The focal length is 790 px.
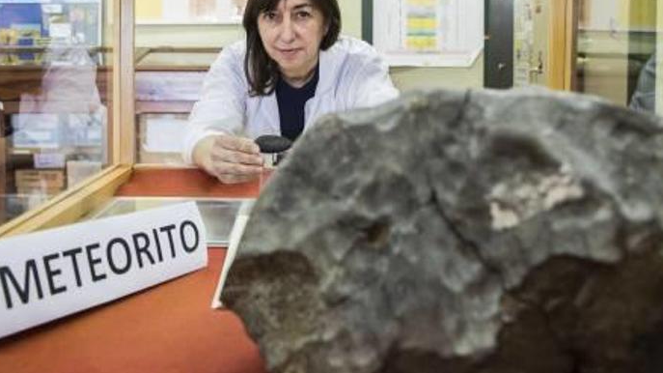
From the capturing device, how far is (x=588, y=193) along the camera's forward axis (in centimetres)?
44

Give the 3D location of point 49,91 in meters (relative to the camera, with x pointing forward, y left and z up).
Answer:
(1.73, 0.62, 0.21)

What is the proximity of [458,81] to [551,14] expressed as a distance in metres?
1.41

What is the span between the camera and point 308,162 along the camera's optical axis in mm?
542

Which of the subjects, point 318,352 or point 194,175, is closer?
point 318,352

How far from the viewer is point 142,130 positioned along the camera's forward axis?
7.27 ft

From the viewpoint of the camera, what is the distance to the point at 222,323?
0.75 metres

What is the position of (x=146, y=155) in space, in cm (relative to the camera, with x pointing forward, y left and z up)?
(199, 47, 8)

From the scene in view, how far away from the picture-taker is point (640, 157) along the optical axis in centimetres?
46

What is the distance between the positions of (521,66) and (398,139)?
2.15 m

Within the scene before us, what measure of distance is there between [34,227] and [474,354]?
76cm

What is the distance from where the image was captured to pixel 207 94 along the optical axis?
1.54 m

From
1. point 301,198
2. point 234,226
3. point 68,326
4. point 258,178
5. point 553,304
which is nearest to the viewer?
point 553,304

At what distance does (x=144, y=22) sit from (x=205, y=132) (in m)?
1.68

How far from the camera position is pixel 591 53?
1638 millimetres

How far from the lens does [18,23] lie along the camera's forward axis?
179cm

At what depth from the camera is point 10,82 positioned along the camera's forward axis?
5.50 ft

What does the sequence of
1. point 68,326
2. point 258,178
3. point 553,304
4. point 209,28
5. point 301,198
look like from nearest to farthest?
point 553,304 < point 301,198 < point 68,326 < point 258,178 < point 209,28

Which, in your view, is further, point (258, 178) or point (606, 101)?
point (258, 178)

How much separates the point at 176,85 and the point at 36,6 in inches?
35.3

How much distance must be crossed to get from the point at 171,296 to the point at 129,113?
2.87 feet

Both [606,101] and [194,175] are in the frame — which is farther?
[194,175]

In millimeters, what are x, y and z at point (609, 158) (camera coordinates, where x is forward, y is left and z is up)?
(461, -164, 16)
